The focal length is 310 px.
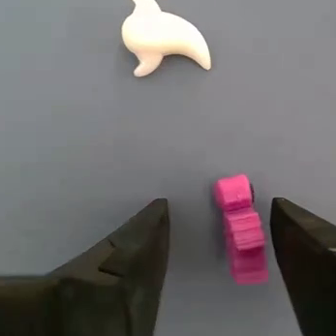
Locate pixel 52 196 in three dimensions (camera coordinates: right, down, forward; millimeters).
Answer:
(-38, 9, 107)

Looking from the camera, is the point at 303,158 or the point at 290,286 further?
the point at 303,158

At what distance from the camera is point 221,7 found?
11.5 centimetres

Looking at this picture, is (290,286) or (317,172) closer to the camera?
(290,286)

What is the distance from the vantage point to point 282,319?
110 millimetres

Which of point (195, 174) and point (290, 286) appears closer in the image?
point (290, 286)

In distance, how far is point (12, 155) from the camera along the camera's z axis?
10.7cm

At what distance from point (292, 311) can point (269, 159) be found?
5.5 centimetres

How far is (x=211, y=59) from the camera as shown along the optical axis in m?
0.11

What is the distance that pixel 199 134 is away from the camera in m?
0.11

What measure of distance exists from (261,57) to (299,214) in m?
0.06

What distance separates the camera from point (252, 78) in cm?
11.4

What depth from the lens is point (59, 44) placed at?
0.11 m

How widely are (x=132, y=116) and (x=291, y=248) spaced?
6.6 centimetres

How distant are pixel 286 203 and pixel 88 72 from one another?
79mm

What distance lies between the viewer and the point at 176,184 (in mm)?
110

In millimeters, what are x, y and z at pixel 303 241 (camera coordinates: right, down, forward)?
(35, 19, 80)

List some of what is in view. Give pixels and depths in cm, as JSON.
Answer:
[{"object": "white ghost-shaped trinket", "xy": [163, 44], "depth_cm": 10.4}, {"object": "magenta trinket", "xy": [239, 228], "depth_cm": 9.7}]
